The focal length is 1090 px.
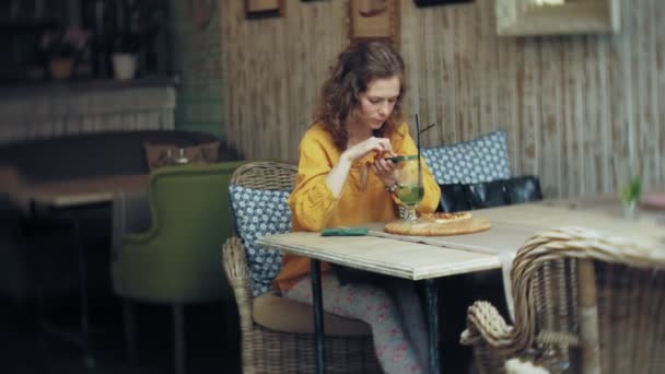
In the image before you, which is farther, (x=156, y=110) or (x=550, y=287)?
(x=156, y=110)

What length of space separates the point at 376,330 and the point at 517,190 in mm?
1186

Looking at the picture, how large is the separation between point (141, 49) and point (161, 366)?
319 centimetres

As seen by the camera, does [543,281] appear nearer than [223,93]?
Yes

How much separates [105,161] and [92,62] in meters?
1.22

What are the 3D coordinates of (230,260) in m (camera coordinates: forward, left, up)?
(4.00, 0.37, -0.27)

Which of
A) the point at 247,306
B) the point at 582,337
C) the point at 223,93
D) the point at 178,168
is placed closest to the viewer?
the point at 582,337

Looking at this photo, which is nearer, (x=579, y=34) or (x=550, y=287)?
(x=550, y=287)

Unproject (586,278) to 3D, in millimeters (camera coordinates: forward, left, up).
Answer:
(2074, -482, -173)

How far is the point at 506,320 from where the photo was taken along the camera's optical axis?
382cm

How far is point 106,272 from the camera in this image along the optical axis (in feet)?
22.6

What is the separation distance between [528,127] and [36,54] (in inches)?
191

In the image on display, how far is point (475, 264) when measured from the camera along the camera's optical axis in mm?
2920

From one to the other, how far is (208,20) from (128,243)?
7.84ft

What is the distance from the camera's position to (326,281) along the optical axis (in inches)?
144

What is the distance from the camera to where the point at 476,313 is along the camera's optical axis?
8.43 feet

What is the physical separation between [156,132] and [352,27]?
2.32 meters

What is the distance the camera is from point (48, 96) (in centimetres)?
759

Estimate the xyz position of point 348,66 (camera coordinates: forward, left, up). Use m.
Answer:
(3.85, -0.06, 0.43)

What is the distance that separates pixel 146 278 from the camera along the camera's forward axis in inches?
201

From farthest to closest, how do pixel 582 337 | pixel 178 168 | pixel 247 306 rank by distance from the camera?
pixel 178 168, pixel 247 306, pixel 582 337

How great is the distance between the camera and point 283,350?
3973mm

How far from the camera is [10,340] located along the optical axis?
20.0 feet
